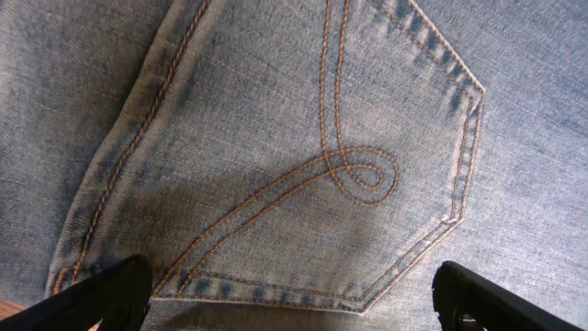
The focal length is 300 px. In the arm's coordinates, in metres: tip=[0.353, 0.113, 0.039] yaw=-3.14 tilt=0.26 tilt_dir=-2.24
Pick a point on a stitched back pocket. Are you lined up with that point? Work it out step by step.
Stitched back pocket: pixel (303, 175)
Spot straight below the gripper: (282, 238)
Error right in the image: about 0.009 m
Error up in the image: about 0.024 m
Image right, in the arm's axes = (cos(yaw), sin(yaw)) = (cos(-3.14), sin(-3.14)) = (-1.000, -0.002)
Image up, in the arm's axes = (-sin(yaw), cos(yaw)) = (0.002, -1.000)
Move = error right * image right + error up * image up = 0.009 * (-1.000, -0.002) + 0.024 * (0.002, -1.000) = (-0.009, -0.024) m
New position = tip + move = (0.353, 0.113) + (-0.009, -0.024) = (0.344, 0.089) m
Length of the move = sqrt((-0.009)^2 + (-0.024)^2) = 0.026 m
Lined up (within 0.02 m)? 0.026 >= 0.02, so no
